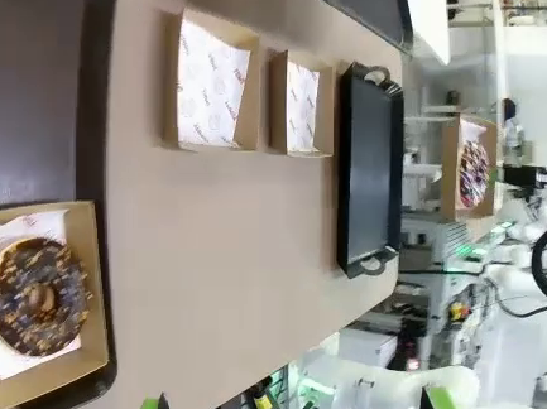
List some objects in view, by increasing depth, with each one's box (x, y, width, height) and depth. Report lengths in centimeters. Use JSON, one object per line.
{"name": "sprinkled donut", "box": [459, 141, 30, 67], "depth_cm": 59.0}
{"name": "black rectangular tray", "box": [337, 63, 67, 215], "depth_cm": 88.0}

